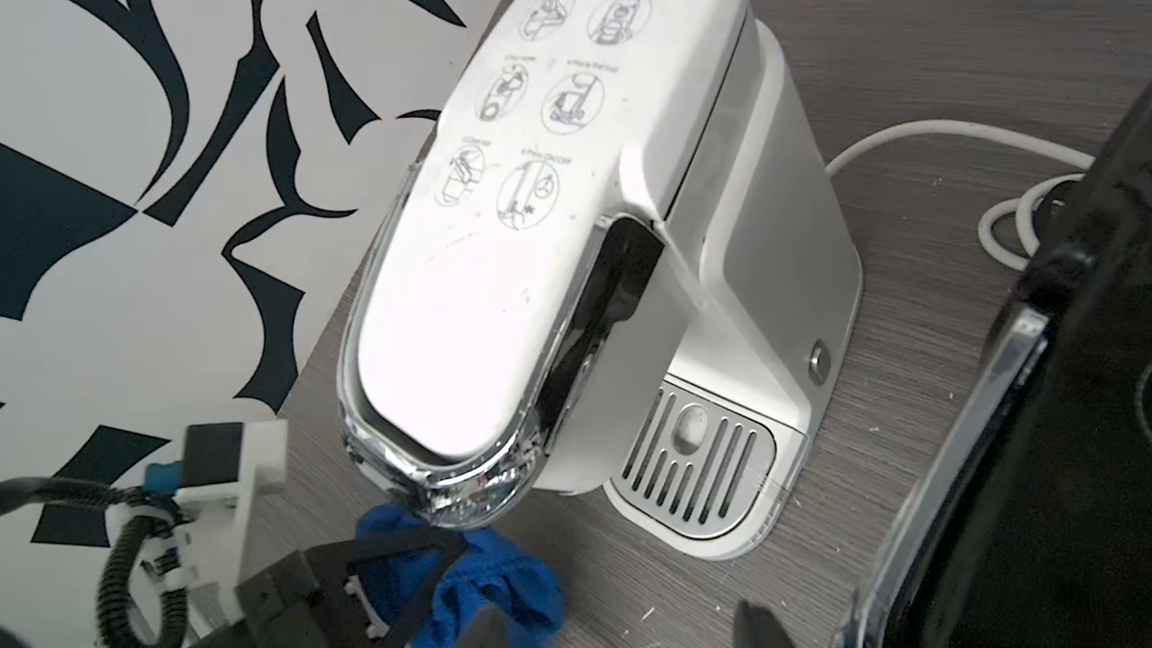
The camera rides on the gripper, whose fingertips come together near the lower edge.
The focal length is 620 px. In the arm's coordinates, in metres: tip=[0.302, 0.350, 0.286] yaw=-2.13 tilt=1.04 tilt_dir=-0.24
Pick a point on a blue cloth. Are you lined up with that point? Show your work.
Blue cloth: pixel (500, 577)
Where the gripper would land, going straight down: (721, 637)
Error right in the image ≈ -0.177 m
Error up in the image ≈ 0.025 m
Image right, in the arm's axes = (cos(yaw), sin(yaw)) = (cos(-2.13), sin(-2.13)) = (-0.531, -0.848)
Image up, in the arm's axes = (-sin(yaw), cos(yaw)) = (0.848, -0.531)
Move = error right × image right + error up × image up = -0.177 × (-0.531, -0.848) + 0.025 × (0.848, -0.531) = (0.115, 0.137) m
New position = tip + move = (0.302, 0.350) + (0.115, 0.137) = (0.417, 0.487) m
Length of the move = √(0.115² + 0.137²) = 0.179 m
Lined up (within 0.02 m)? 0.179 ≥ 0.02, so no
